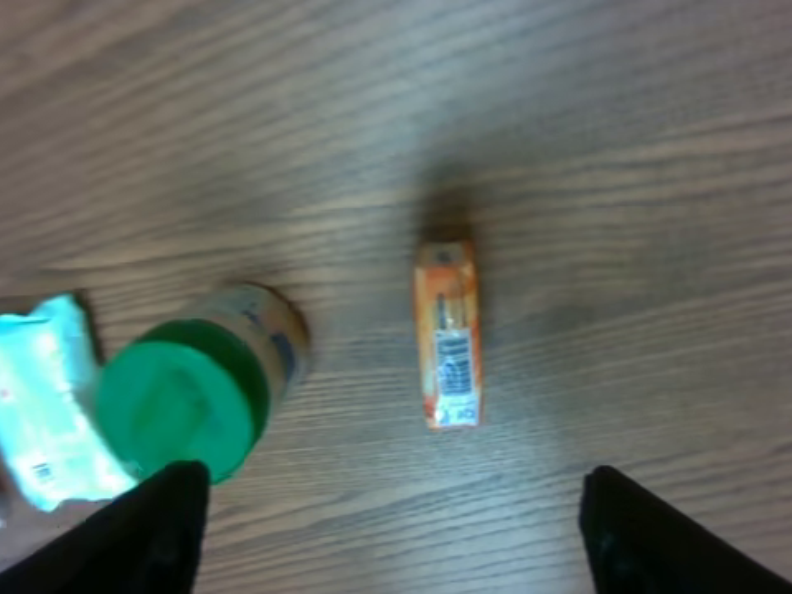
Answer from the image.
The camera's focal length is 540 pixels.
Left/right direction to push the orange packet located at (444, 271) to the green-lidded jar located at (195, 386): left.
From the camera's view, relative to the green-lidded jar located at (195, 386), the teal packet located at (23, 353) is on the left.
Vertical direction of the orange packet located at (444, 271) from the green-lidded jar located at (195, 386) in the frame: up
